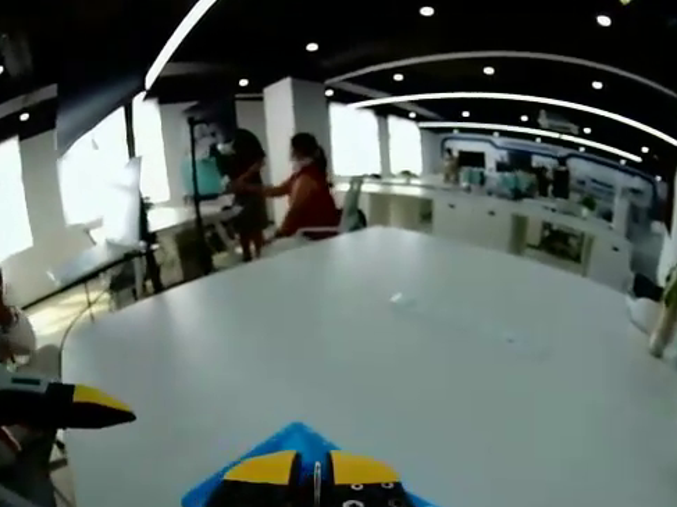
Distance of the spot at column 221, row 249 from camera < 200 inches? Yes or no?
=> yes
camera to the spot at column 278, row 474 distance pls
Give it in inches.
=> 2.7 inches
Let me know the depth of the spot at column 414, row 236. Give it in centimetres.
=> 105.2 centimetres
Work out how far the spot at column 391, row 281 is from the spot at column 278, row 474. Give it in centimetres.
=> 59.5 centimetres
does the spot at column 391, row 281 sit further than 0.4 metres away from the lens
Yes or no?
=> yes
